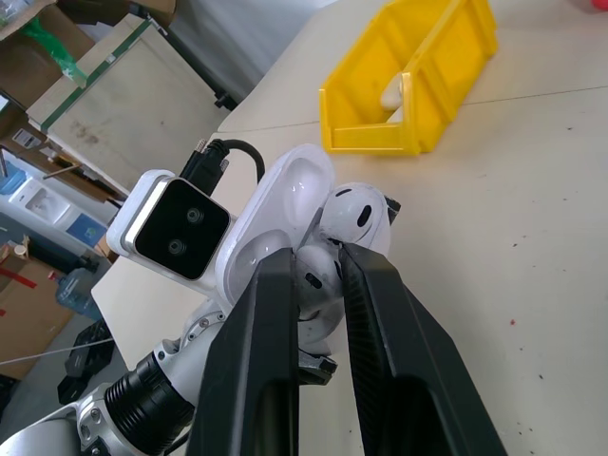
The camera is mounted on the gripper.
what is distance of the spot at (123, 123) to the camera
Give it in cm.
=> Approximately 103.9 cm.
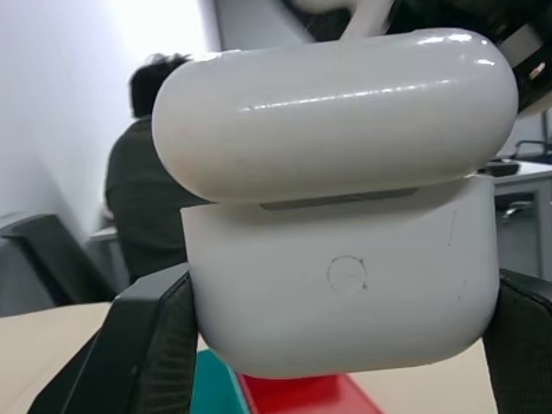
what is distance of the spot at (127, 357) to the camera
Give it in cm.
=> Approximately 6.8 cm.
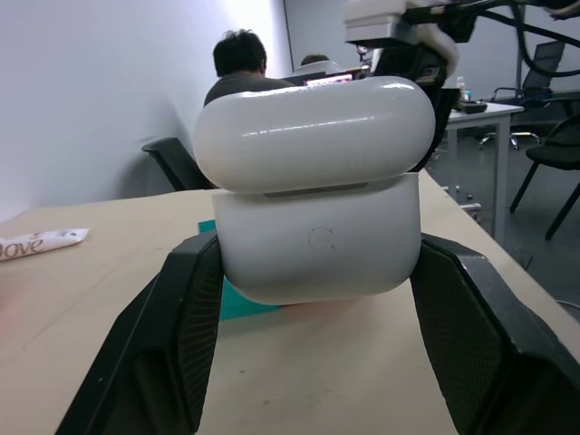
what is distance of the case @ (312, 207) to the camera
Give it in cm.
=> Approximately 8.4 cm.
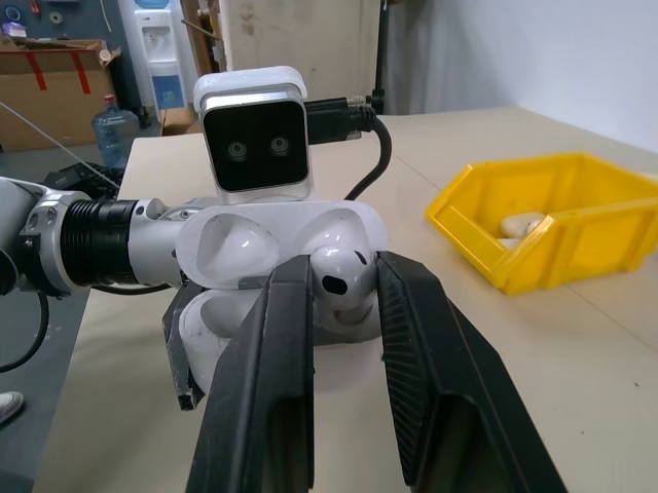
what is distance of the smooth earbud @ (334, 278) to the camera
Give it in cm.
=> Approximately 9.4 cm.
